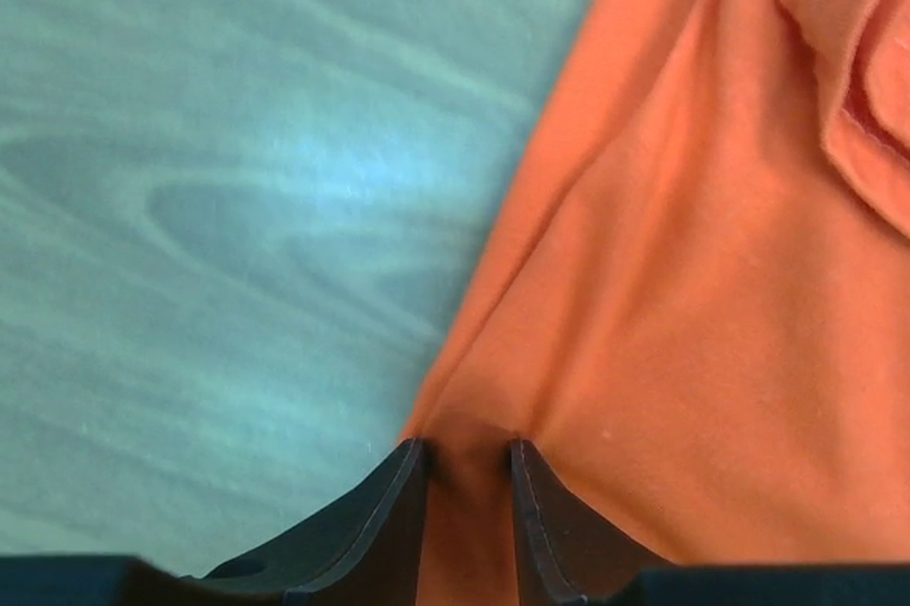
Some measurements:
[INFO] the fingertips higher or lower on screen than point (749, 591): Higher
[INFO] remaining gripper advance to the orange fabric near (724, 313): 1 inch
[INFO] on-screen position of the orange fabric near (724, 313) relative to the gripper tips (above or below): Above
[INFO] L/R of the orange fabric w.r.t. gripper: Right
